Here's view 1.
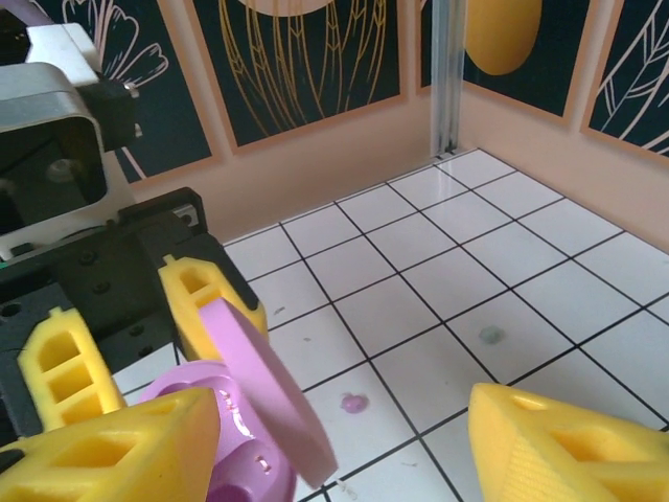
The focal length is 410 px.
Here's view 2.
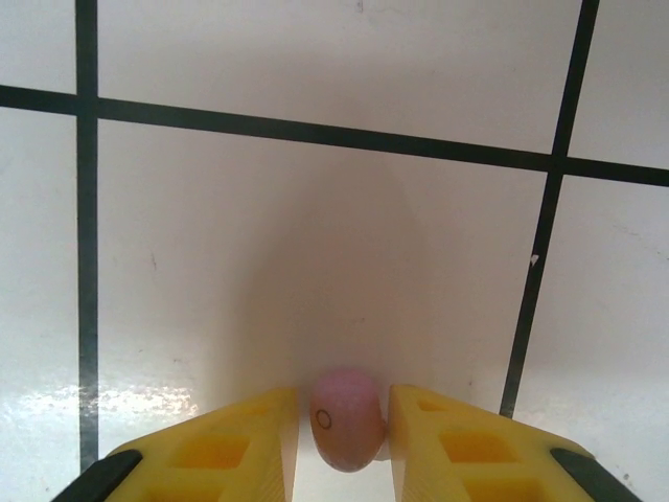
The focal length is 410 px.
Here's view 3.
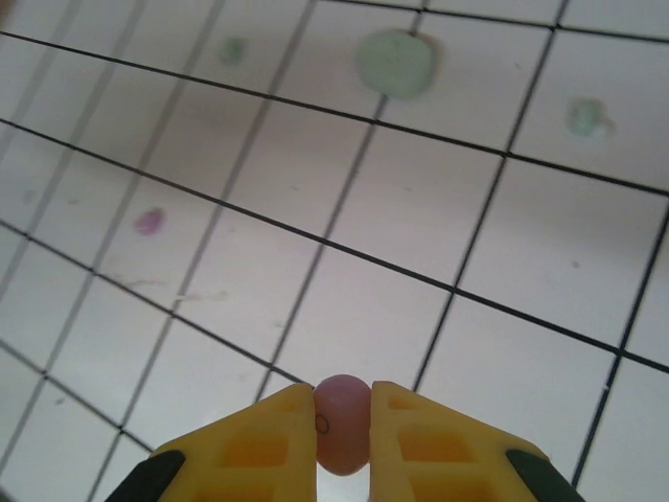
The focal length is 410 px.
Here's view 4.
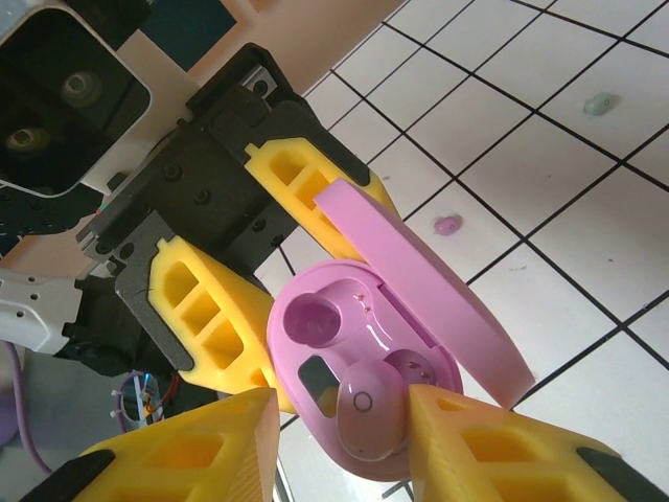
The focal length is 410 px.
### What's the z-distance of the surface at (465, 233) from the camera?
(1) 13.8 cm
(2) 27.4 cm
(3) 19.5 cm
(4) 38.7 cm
(4) 38.7 cm

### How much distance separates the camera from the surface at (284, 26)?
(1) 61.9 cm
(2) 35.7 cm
(1) 61.9 cm

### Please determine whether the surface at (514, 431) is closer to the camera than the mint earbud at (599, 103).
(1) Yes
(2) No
(1) Yes

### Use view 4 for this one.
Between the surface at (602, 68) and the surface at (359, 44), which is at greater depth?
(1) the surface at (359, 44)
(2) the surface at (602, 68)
(1) the surface at (359, 44)

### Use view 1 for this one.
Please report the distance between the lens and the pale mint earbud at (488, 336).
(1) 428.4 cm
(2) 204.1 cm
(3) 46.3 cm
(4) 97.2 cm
(3) 46.3 cm

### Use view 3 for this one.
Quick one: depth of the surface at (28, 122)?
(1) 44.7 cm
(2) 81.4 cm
(1) 44.7 cm

